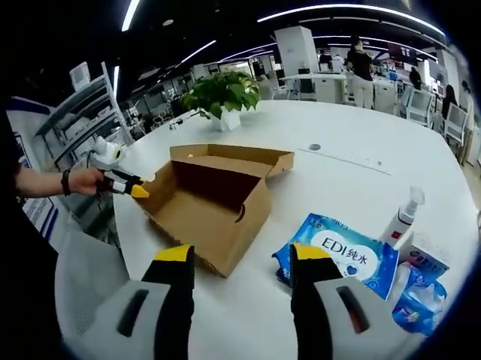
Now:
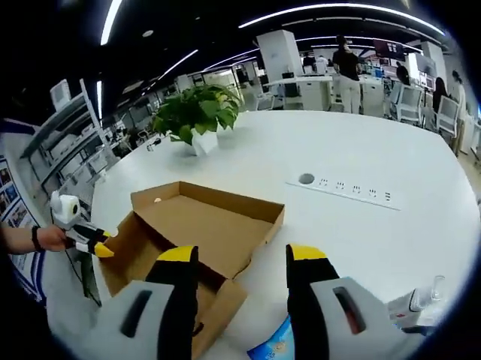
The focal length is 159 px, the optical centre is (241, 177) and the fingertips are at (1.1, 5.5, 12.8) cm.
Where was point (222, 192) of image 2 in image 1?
[245, 147]
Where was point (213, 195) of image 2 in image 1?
[237, 151]
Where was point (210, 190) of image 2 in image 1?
[235, 147]
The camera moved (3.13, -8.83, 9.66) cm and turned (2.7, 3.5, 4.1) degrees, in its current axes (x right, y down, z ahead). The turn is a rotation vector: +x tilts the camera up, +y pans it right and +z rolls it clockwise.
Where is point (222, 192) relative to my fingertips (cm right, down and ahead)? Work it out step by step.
Match in image 1: (245, 147)
Lens distortion: small
Corrected for the turn = (245, 147) rotated by (-2.7, -3.5, -4.1) degrees = (233, 155)
Parallax in y = 155 - 192 = -37 px
Pixels from centre = 155 - 177 = -22 px
Depth = (focal length * move down - pixels from centre * move ahead) / parallax = (159 * (-8.83) - (-22) * 9.66) / (-37) = (-1403.97 - (-212.52)) / (-37) = -1191.45 / (-37) = 32.2 cm
Right of the camera ~ -3.7 cm
Down from the camera ~ 3.1 cm
From the fingertips = (right, down, depth) - fingertips = (-3.7, 3.1, 32.2) - (1.1, 5.5, 12.8) = (-4.8, -2.4, 19.4) cm
Between the fingers? no
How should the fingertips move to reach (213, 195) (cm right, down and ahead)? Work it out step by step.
Match in image 1: (237, 151)
Lens distortion: small
Corrected for the turn = (237, 151) rotated by (-2.7, -3.5, -4.1) degrees = (226, 159)
Parallax in y = 159 - 195 = -36 px
Pixels from centre = 159 - 177 = -18 px
Depth = (focal length * move down - pixels from centre * move ahead) / parallax = (159 * (-8.83) - (-18) * 9.66) / (-36) = (-1403.97 - (-173.88)) / (-36) = -1230.09 / (-36) = 34.2 cm
Right of the camera = (x - centre x) * depth / focal length = (213 - 241) * 34.2 / 159 = -6.0 cm
Down from the camera = (y - centre y) * depth / focal length = (195 - 177) * 34.2 / 159 = 3.9 cm
From the fingertips = (right, down, depth) - fingertips = (-6.0, 3.9, 34.2) - (1.1, 5.5, 12.8) = (-7.1, -1.6, 21.4) cm
Between the fingers? no
